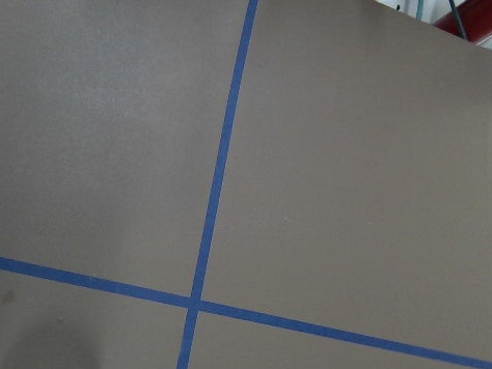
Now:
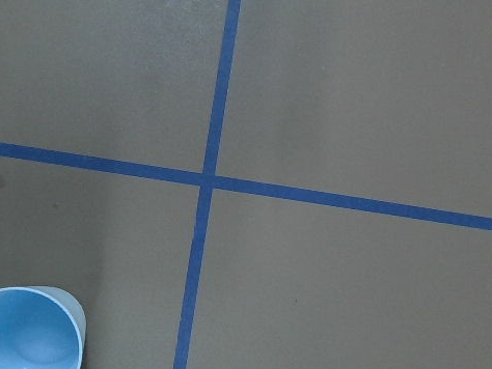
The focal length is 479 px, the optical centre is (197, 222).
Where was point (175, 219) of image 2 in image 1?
[165, 337]
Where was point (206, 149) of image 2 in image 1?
[193, 277]
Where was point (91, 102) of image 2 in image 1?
[100, 229]
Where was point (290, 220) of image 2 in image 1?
[259, 341]
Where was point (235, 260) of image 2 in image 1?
out of view
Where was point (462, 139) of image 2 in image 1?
[387, 280]
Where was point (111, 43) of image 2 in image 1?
[121, 181]
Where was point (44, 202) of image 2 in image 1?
[49, 317]
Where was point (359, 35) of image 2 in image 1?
[314, 194]
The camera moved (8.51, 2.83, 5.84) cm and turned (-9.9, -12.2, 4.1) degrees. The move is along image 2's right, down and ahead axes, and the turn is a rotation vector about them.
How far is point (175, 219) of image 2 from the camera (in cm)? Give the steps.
Same point in image 1: (165, 337)
Lens distortion: small
Corrected for the turn = (165, 337) rotated by (9.9, 12.2, -4.1) degrees = (272, 251)
Disparity in x = 272 - 175 = 97 px
Pixels from centre = 272 - 197 = 75 px
Depth = (focal length · move right - pixels from centre · move ahead) / disparity = (479 · 8.51 - 75 · 5.84) / 97 = (4076.29 - 438) / 97 = 3638.29 / 97 = 37.5 cm
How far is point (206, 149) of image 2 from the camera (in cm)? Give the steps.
Same point in image 1: (193, 277)
Lens distortion: small
Corrected for the turn = (193, 277) rotated by (9.9, 12.2, -4.1) degrees = (297, 190)
Disparity in x = 297 - 206 = 91 px
Pixels from centre = 297 - 197 = 100 px
Depth = (focal length · move right - pixels from centre · move ahead) / disparity = (479 · 8.51 - 100 · 5.84) / 91 = (4076.29 - 584) / 91 = 3492.29 / 91 = 38.4 cm
